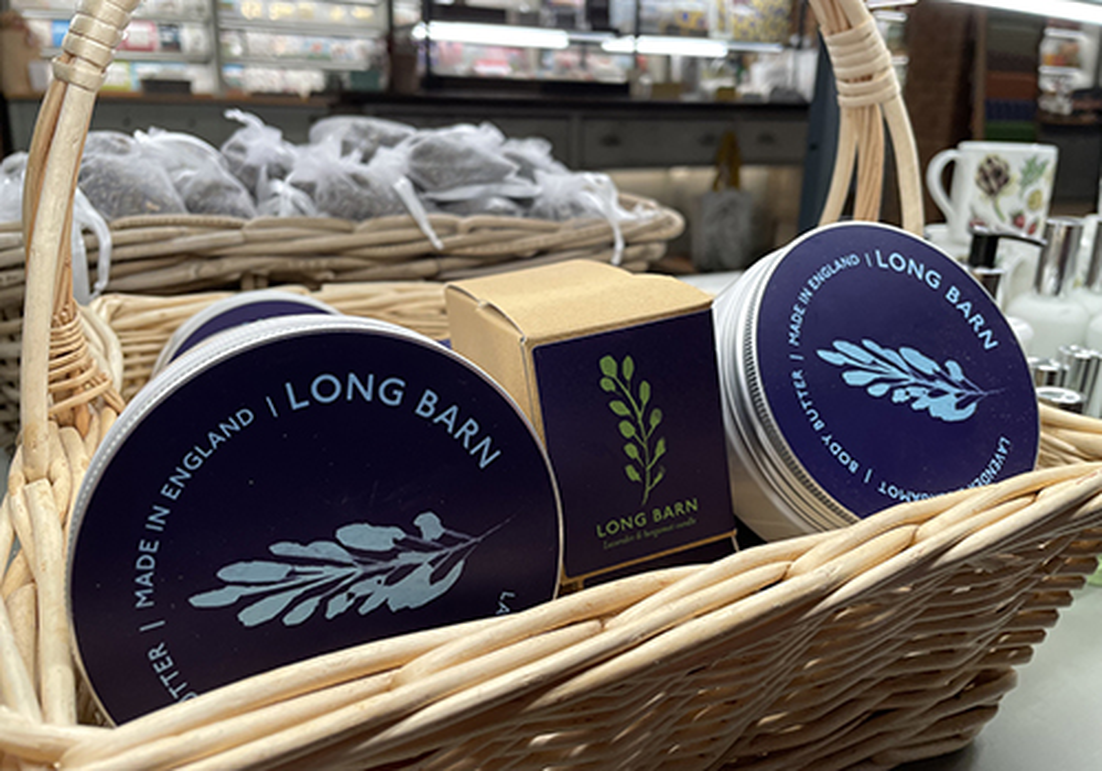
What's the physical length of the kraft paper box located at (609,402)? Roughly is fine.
About 7 cm
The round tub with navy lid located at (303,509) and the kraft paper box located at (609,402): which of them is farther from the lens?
The kraft paper box
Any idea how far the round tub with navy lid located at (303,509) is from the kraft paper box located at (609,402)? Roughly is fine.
About 7 cm
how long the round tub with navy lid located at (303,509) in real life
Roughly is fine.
About 9 cm
